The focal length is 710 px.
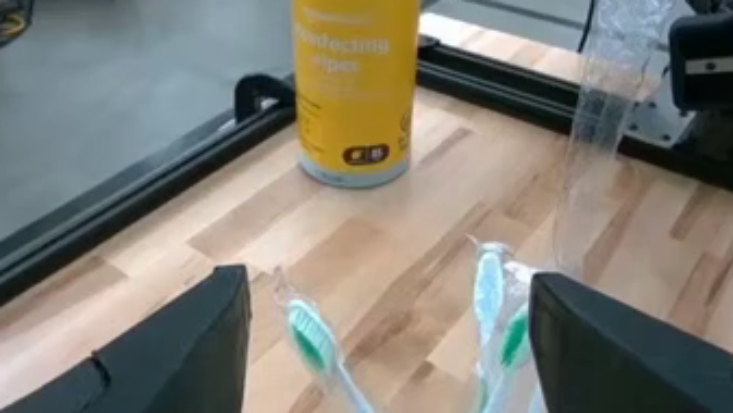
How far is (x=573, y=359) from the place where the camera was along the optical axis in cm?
9.3

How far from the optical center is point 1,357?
0.474 m

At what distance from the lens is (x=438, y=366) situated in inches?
18.79

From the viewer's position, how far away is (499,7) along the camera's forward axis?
3.071 m

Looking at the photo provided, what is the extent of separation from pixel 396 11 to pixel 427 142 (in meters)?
0.182

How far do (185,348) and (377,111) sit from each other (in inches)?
20.47

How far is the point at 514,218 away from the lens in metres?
0.603

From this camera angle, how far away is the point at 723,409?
0.067 m

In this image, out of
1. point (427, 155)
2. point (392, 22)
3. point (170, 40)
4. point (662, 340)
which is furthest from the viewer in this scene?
point (170, 40)

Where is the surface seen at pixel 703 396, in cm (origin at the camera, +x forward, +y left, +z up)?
(6.9, -3.2, -1.8)

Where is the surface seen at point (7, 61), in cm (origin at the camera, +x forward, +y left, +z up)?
(275.8, 146.3, 59.0)

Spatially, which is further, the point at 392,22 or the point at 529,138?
the point at 529,138

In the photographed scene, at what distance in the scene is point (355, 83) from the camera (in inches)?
22.35

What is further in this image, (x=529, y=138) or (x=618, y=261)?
(x=529, y=138)

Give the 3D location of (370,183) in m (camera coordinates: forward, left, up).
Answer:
(0.630, -0.003, 0.021)

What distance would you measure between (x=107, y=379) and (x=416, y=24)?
0.530 meters

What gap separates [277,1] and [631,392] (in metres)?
3.327

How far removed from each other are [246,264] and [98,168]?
71.18 inches

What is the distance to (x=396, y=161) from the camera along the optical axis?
631mm

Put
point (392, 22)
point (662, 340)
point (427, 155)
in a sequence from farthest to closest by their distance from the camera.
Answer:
point (427, 155) → point (392, 22) → point (662, 340)

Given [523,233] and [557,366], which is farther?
[523,233]

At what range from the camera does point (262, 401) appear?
17.78 inches

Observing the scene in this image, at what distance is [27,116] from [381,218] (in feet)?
7.308
